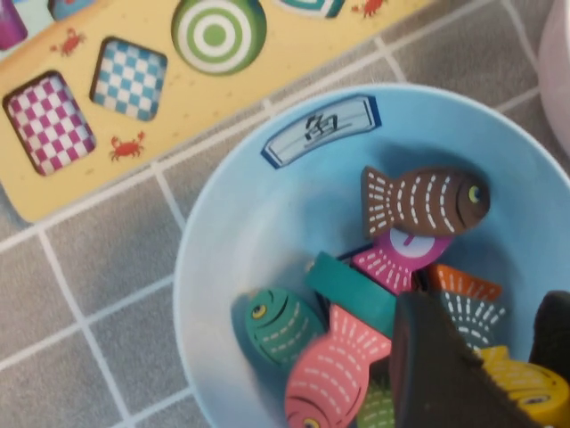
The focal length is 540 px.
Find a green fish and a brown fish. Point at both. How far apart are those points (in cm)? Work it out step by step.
Green fish: pixel (276, 325), depth ≈ 17.9 cm
Brown fish: pixel (427, 201), depth ≈ 17.1 cm
Difference in the image plane ≈ 6.3 cm
Depth difference = 17.9 − 17.1 = 0.8 cm
Distance = √(difference in the image plane² + depth difference²) = √(6.3² + 0.8²) = 6.4 cm
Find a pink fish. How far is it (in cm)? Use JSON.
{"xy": [334, 370], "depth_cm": 16.6}
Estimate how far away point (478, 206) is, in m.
0.171
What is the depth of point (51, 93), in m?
0.202
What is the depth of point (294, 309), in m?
0.179
